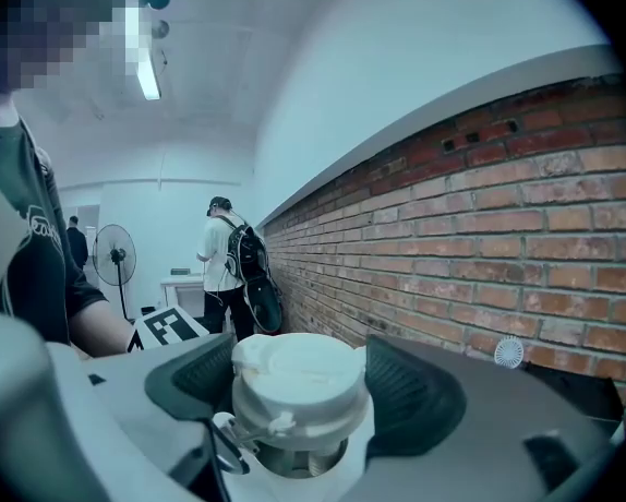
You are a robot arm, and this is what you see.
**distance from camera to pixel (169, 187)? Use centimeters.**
Somewhere near 165.1 centimeters.

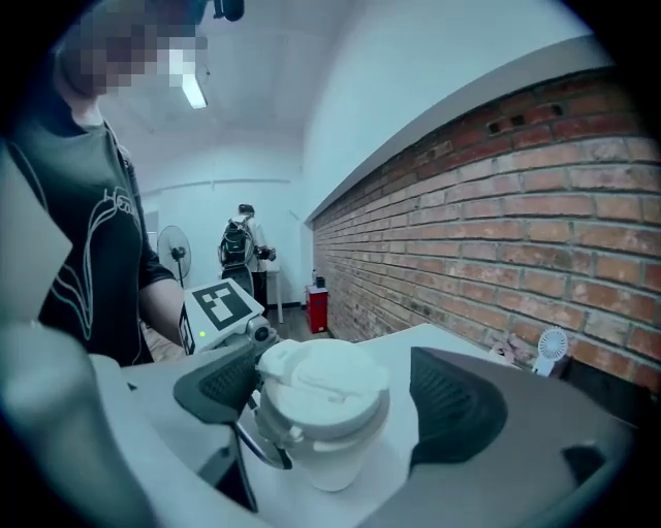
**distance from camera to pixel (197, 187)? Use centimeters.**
Somewhere near 170.9 centimeters.

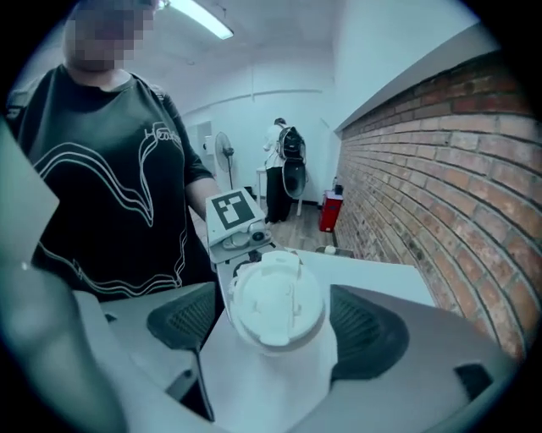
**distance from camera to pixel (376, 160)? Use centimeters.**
Somewhere near 67.9 centimeters.

